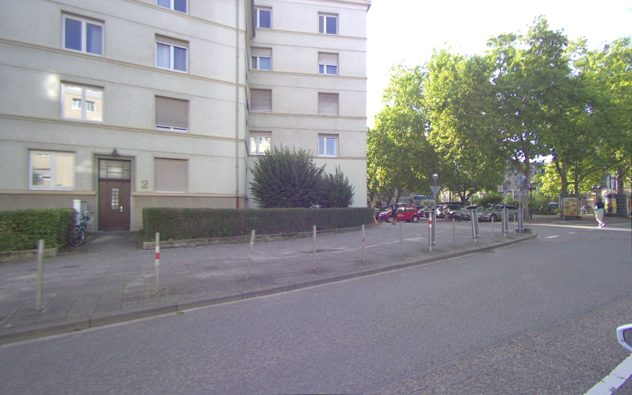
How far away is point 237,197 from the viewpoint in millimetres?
18224

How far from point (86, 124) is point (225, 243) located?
9904 millimetres

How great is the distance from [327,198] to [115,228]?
10.3 meters

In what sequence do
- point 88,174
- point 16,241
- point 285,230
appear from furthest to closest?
point 88,174, point 285,230, point 16,241

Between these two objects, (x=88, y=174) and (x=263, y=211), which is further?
(x=88, y=174)

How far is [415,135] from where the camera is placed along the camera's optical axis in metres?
40.9

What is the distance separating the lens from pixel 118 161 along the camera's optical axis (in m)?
15.7

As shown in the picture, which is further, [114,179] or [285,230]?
[114,179]

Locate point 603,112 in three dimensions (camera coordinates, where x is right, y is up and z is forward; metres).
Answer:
(25.53, 7.51, 28.98)

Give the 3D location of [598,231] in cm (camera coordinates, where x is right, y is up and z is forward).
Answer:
(1339, -146, 1548)

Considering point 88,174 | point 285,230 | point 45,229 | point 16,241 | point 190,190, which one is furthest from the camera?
point 190,190

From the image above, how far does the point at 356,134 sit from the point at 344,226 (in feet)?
37.3

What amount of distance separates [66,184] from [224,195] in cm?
702

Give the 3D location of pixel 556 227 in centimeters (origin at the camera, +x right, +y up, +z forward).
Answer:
(1287, -143, 1751)

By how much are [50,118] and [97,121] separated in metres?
1.70

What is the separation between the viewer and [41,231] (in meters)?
8.31

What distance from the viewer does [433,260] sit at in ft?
27.3

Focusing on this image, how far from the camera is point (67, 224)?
10919mm

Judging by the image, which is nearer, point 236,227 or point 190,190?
point 236,227

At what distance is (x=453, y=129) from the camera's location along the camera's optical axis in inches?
1084

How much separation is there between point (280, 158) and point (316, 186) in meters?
2.47

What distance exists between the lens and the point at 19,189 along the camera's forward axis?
13526 mm

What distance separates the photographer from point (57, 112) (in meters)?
14.3
